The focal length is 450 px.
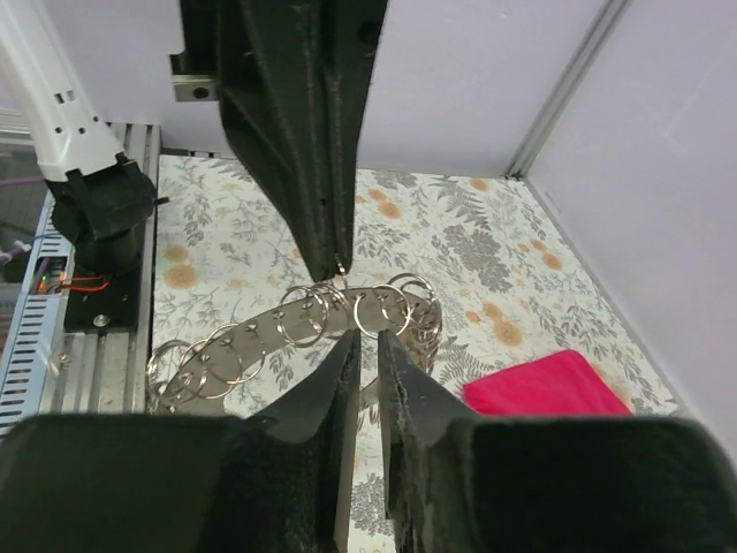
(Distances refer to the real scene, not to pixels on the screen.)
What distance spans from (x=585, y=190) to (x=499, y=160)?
8.32 inches

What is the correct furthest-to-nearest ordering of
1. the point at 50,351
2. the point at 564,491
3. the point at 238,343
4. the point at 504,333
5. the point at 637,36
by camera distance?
the point at 637,36 > the point at 504,333 > the point at 50,351 > the point at 238,343 > the point at 564,491

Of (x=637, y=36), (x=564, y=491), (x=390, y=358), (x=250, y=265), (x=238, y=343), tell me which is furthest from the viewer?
(x=637, y=36)

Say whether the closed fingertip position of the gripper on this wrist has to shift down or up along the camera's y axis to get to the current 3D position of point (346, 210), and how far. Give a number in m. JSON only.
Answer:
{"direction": "up", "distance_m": 0.044}

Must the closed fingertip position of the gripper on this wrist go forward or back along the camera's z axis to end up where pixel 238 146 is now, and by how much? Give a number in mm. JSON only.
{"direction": "forward", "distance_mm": 33}

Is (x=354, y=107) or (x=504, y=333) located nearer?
(x=354, y=107)

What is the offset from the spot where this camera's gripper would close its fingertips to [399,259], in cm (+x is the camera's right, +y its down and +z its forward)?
(4.1, -5.2, 54.1)

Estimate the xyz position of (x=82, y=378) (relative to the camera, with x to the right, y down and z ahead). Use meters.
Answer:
(-0.290, 0.097, 0.446)

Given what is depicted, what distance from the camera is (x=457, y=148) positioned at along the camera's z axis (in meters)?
0.933

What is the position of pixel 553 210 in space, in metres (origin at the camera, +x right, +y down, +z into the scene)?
(0.367, -0.145, 0.913)

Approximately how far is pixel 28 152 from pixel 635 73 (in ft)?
3.118

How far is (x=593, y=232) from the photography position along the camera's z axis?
829mm

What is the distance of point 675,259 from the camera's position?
687 mm

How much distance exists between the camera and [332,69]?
14.1 cm

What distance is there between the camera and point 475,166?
0.985 metres

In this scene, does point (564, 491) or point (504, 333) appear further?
point (504, 333)

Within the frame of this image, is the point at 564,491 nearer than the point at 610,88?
Yes

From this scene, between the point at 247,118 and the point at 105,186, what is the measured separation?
343 mm

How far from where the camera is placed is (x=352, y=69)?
14.3 centimetres

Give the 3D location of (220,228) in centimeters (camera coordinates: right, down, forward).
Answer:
(-21.3, -7.4, 63.0)

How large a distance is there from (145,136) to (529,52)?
2.208 feet

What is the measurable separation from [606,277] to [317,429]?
85.2 cm

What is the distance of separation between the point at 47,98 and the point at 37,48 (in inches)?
1.49

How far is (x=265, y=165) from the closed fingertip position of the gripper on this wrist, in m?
0.083

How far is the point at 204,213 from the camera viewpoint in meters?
0.640

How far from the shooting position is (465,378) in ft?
1.902

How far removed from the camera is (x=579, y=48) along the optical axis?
815 mm
